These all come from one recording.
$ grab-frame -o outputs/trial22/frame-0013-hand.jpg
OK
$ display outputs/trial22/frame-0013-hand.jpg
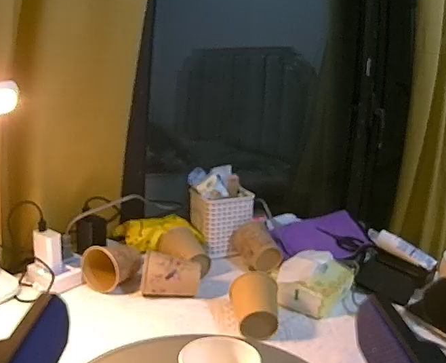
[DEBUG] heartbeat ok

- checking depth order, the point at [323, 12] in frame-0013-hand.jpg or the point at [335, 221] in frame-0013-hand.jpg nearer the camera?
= point at [335, 221] in frame-0013-hand.jpg
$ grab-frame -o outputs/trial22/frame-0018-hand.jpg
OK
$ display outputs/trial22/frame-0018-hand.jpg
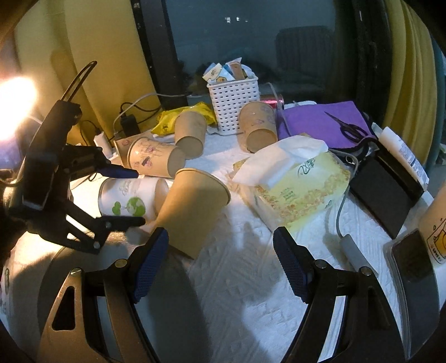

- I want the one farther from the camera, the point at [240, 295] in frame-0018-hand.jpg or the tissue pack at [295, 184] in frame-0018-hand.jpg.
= tissue pack at [295, 184] in frame-0018-hand.jpg
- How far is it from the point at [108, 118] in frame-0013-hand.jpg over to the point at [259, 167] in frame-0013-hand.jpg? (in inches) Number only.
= 27.0
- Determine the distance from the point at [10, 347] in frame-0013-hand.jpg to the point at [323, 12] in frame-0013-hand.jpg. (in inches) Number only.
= 56.9
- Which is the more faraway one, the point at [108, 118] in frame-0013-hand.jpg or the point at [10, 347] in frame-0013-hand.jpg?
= point at [108, 118] in frame-0013-hand.jpg
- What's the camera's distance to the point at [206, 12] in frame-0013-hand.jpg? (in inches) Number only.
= 41.5
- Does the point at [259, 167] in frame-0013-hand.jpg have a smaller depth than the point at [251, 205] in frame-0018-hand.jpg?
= no
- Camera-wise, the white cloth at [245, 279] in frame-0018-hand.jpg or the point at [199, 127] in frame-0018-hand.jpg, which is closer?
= white cloth at [245, 279] in frame-0018-hand.jpg
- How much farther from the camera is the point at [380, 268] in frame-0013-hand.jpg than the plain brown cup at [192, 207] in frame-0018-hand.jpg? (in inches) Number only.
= 20.6
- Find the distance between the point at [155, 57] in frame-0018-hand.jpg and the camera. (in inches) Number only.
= 12.1
